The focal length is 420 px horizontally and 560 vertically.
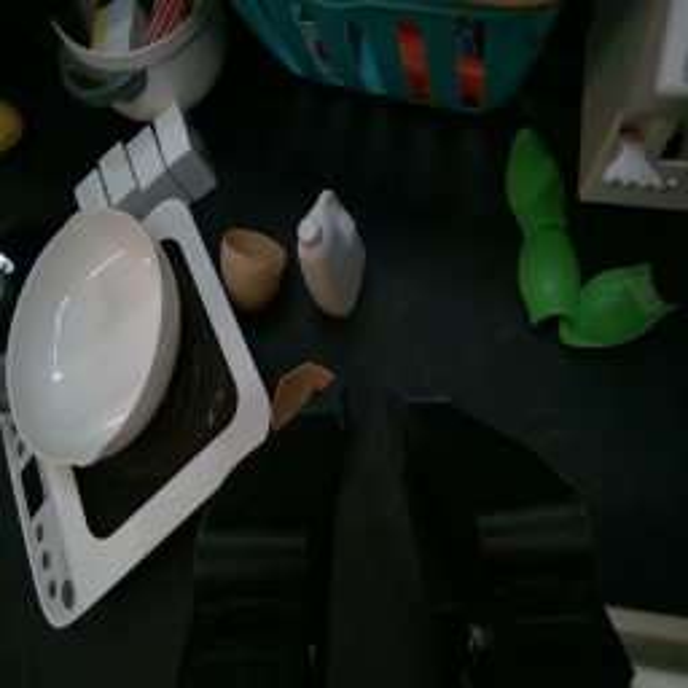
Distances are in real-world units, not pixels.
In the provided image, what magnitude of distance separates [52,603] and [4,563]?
0.081m

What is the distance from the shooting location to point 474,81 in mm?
247

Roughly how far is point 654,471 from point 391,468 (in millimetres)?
141

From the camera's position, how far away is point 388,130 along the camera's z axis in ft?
0.995

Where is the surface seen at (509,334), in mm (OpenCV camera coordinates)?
(98, -3, 254)

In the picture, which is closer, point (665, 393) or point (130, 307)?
point (665, 393)

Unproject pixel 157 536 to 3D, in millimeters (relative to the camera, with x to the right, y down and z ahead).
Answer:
(-108, 83, 240)

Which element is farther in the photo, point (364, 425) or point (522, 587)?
point (364, 425)

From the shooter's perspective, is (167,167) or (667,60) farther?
(167,167)

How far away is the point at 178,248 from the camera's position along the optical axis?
0.280 m

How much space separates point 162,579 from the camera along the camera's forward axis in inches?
10.58

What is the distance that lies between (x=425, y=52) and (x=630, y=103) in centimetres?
10.4

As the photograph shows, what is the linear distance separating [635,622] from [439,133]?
243 mm

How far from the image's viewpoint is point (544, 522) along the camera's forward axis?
0.235 feet

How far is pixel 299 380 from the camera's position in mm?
250

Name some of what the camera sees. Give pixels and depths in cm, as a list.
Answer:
- bowl [108, 313]: 26.4 cm
- small white bottle [329, 251]: 23.0 cm

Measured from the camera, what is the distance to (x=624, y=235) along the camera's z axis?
251 mm

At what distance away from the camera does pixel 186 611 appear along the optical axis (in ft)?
0.859
